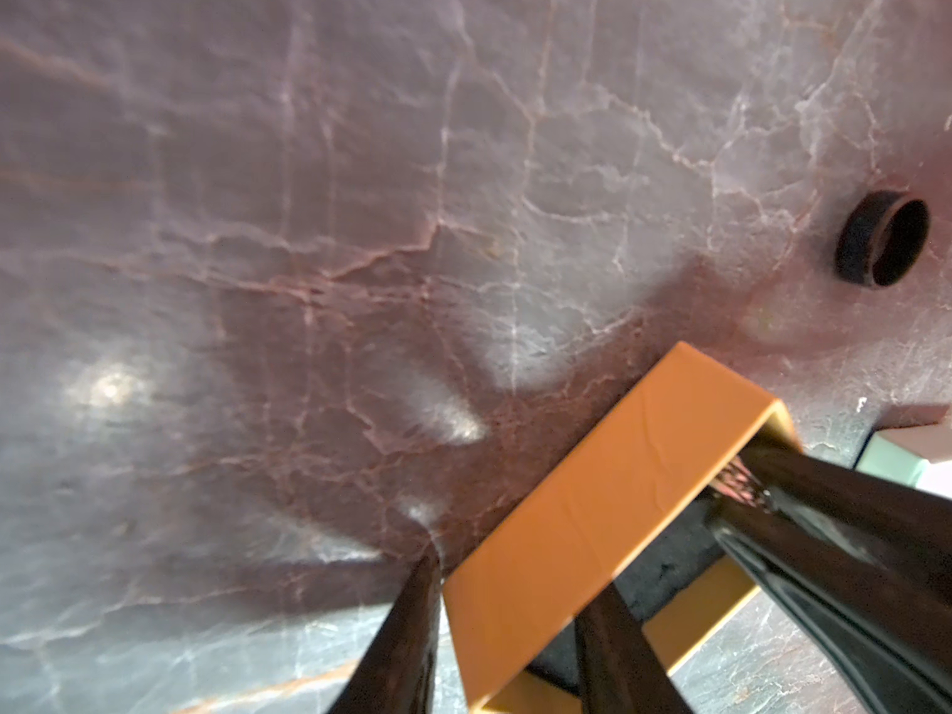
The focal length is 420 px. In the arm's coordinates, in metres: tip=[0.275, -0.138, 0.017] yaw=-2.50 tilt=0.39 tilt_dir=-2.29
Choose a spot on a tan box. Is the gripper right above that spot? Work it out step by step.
Tan box: pixel (693, 412)
Where the gripper would land: (507, 574)
Error right in the image ~ 0.034 m
Error up in the image ~ 0.038 m
Image right, in the arm's axes = (cos(yaw), sin(yaw)) = (cos(-2.50), sin(-2.50)) = (-0.801, -0.598)
Image up, in the arm's axes = (-sin(yaw), cos(yaw)) = (0.598, -0.801)
Move = error right * image right + error up * image up = 0.034 * (-0.801, -0.598) + 0.038 * (0.598, -0.801) = (-0.005, -0.051) m
Goal = tip + move = (0.275, -0.138) + (-0.005, -0.051) = (0.270, -0.189) m
Distance to move = sqrt((-0.005)**2 + (-0.051)**2) = 0.051 m
Lined up (within 0.02 m)? 0.051 >= 0.02, so no
